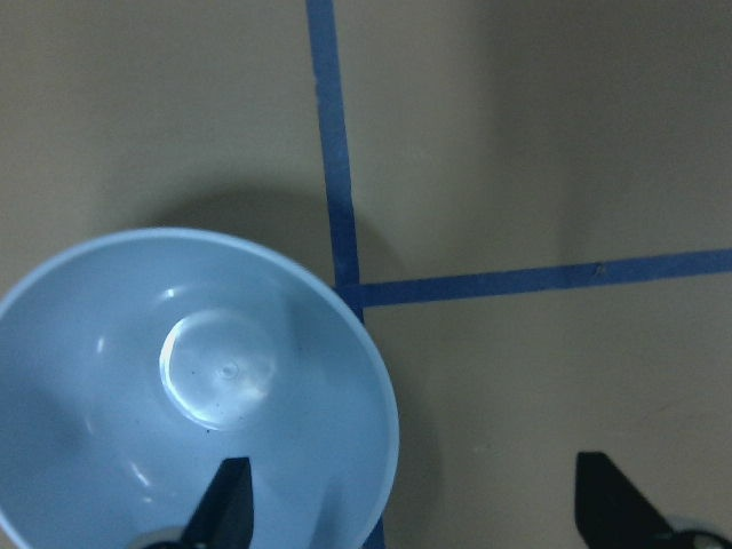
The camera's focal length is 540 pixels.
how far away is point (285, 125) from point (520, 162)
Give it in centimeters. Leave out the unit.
10.2
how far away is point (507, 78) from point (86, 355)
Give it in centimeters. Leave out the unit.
20.4
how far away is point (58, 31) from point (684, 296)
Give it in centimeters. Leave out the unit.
29.2
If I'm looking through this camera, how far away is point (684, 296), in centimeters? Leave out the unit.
24.5
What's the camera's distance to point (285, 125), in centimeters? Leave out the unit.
22.5
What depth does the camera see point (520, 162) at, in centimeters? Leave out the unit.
23.1
